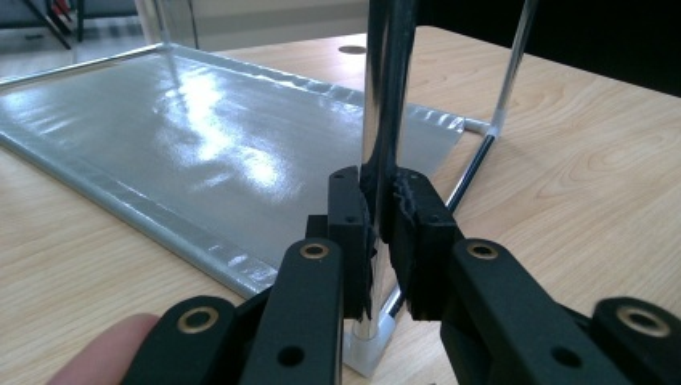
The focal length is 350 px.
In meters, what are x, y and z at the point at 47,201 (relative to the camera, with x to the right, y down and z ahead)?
(-0.198, 0.006, 0.233)

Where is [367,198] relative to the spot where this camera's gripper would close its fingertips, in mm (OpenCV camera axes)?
(-2, -6, -16)

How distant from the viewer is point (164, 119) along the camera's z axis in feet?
1.103

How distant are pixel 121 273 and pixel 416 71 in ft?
1.385

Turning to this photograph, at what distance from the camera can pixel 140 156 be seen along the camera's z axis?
0.281 metres

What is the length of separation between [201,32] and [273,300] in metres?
1.667

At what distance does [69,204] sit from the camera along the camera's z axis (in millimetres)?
232

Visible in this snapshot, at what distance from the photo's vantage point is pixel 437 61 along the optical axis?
0.517 metres

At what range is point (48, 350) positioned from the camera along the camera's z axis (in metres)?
0.153

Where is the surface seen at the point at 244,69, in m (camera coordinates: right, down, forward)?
(-0.126, -0.163, 0.459)

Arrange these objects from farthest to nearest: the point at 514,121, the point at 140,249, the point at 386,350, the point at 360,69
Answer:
the point at 360,69, the point at 514,121, the point at 140,249, the point at 386,350

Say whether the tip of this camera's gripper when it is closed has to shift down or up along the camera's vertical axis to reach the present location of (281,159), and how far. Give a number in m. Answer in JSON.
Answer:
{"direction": "up", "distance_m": 0.035}

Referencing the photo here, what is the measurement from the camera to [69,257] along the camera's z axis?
0.196 m

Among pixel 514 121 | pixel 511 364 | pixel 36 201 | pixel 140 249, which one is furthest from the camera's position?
pixel 514 121

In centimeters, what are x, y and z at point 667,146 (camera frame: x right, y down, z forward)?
(30.7, -4.3, 32.5)

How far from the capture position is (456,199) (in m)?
0.248

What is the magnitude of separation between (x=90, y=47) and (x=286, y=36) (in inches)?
81.19

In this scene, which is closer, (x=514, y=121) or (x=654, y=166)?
(x=654, y=166)

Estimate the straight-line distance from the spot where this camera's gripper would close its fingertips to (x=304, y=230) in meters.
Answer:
0.113

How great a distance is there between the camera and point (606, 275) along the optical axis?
0.198 metres

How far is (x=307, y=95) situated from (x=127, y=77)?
225 millimetres

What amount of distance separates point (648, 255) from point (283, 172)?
0.246 meters

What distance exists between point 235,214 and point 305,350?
19.1cm

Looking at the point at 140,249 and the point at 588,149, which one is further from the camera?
the point at 588,149

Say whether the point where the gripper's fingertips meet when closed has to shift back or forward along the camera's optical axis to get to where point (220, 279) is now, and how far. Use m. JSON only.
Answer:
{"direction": "forward", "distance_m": 0.074}

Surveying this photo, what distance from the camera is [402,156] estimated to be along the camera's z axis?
0.296 m

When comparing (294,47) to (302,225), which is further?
(294,47)
